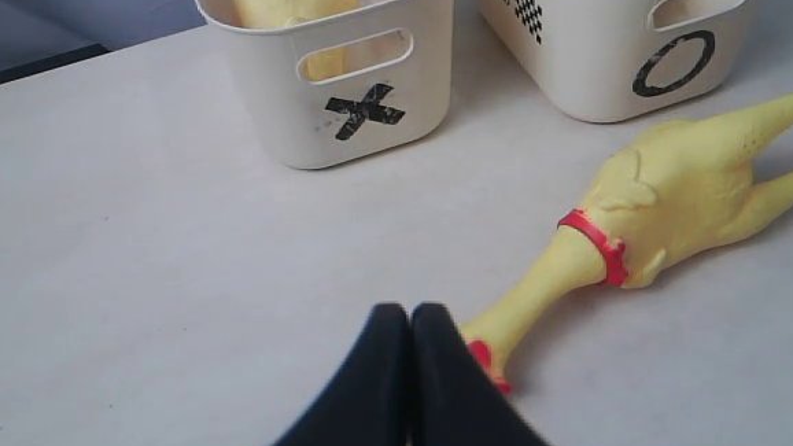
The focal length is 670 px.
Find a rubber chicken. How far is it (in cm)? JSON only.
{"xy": [675, 195], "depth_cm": 39.3}
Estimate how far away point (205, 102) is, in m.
0.591
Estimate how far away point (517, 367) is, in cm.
40.5
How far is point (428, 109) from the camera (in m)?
0.514
